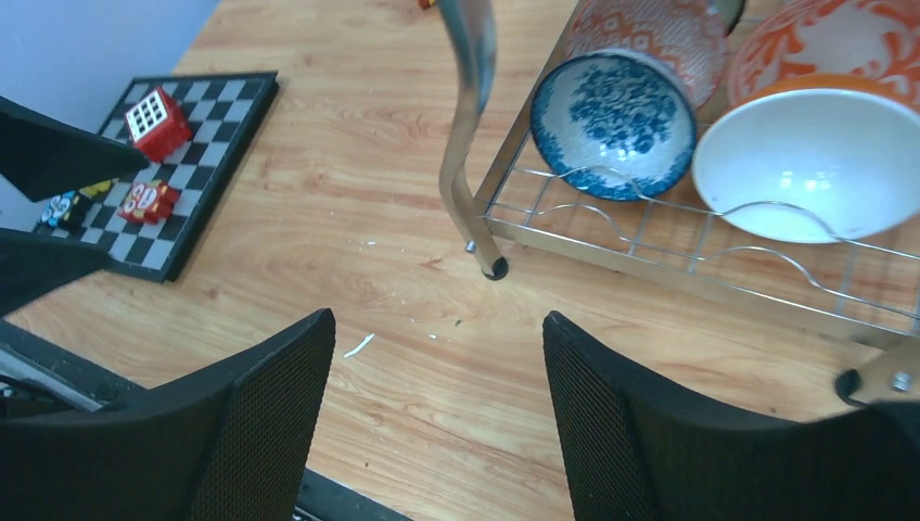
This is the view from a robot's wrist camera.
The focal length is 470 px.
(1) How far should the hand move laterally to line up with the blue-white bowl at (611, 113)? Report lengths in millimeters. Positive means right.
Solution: +126
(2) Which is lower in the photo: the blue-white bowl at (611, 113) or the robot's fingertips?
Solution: the robot's fingertips
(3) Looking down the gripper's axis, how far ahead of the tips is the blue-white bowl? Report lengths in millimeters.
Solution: 239
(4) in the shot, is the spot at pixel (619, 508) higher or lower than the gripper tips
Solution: lower
